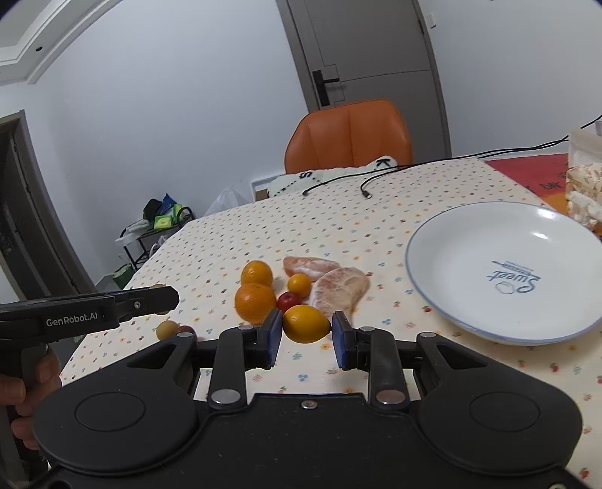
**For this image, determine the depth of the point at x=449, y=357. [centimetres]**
7.6 centimetres

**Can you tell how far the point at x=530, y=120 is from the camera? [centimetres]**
73.8 centimetres

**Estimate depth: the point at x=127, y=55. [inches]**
52.9 inches

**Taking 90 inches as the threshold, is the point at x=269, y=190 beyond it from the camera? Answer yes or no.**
no

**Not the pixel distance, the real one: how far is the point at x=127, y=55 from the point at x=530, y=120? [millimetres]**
2429 millimetres

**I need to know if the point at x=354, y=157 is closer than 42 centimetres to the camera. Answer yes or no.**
no

